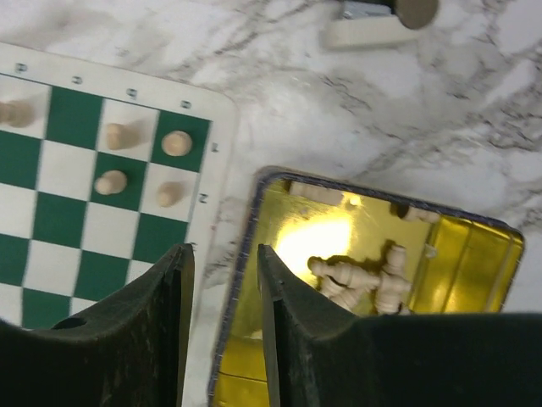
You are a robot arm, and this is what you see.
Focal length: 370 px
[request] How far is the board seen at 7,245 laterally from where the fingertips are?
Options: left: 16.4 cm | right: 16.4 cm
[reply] left: 16.4 cm
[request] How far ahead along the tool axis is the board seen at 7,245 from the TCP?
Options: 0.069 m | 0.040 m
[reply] 0.069 m
